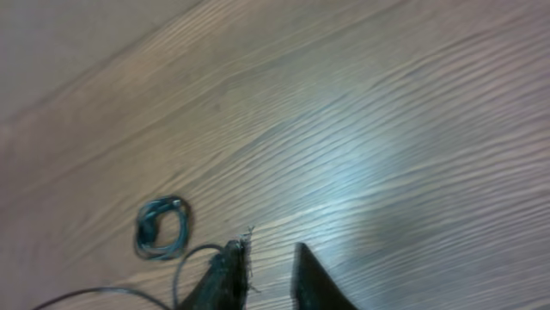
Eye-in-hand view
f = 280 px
From the viewpoint of this photo, the point at 263,220 is 369 millimetres away.
Measured in 3D, the distance from the point at 506,285 to the point at 472,120 is 177 millimetres.
The distance from the point at 406,165 to the point at 375,163 is 35 millimetres.
The picture puts the point at 472,120 at a depth of 316 millimetres.
